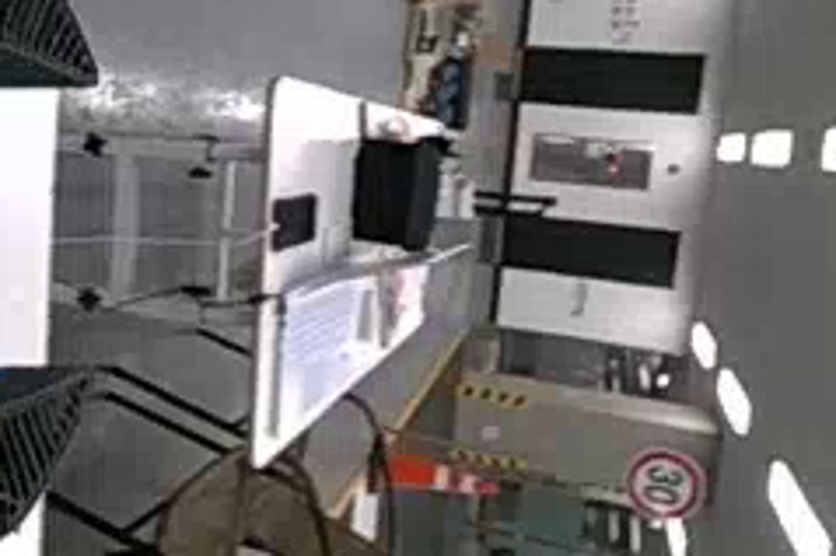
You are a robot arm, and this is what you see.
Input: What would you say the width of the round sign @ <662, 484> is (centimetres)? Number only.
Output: 46.9
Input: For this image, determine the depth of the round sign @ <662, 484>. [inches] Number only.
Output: 189.8
